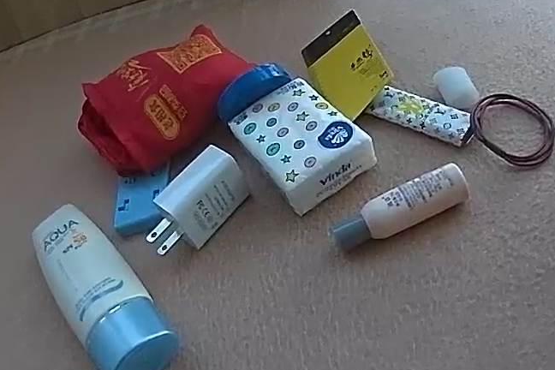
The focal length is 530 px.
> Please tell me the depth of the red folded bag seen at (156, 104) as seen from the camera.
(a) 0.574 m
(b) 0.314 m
(b)
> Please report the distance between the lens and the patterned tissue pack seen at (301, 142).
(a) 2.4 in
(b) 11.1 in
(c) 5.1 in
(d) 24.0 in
(b)
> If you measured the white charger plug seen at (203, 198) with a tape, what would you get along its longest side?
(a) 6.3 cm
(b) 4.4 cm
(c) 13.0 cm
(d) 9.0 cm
(a)
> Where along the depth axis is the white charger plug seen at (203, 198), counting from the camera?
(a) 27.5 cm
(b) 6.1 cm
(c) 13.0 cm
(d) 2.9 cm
(a)
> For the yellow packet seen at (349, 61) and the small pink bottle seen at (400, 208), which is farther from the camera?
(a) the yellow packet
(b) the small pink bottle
(a)
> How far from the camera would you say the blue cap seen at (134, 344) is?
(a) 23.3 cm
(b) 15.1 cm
(a)
